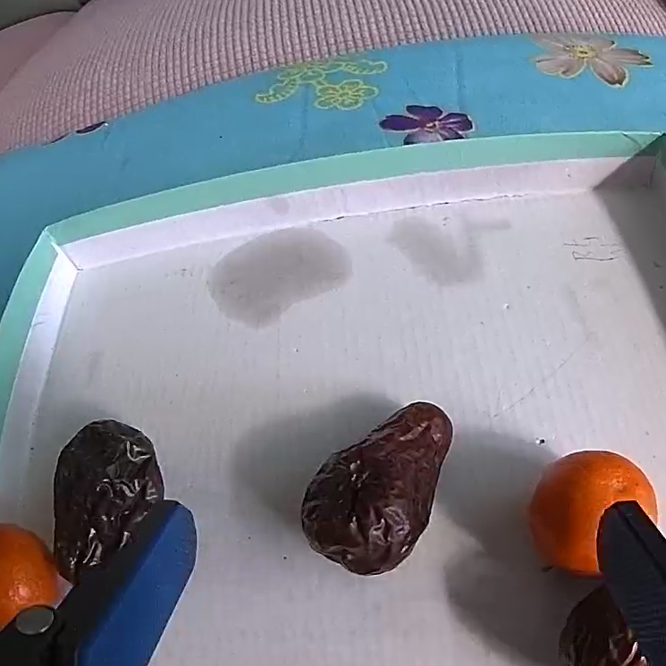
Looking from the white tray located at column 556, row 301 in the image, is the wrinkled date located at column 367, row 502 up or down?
down
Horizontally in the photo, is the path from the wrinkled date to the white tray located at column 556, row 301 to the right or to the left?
right
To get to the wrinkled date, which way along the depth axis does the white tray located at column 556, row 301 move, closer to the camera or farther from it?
closer
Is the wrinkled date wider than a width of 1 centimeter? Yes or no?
yes
